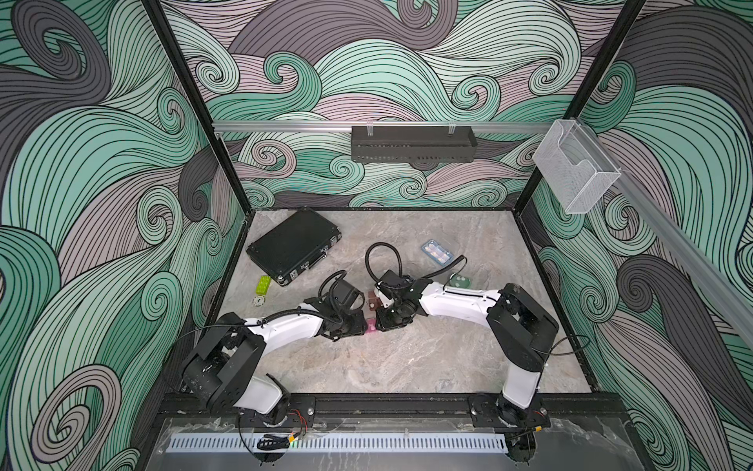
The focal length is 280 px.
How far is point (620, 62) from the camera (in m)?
0.78
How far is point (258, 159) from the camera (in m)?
1.10
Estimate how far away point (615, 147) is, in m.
0.79
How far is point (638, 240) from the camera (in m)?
0.73
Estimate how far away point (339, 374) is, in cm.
81.5
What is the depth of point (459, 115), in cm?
96.4
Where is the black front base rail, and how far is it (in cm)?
(565, 409), 76.4 cm
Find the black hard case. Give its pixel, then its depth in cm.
(286, 251), 104.8 cm
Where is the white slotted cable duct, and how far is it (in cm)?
(236, 443), 70.7 cm
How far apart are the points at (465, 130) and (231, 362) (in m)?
0.92
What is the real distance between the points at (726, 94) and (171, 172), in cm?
127.9
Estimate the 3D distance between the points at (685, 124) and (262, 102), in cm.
109.7
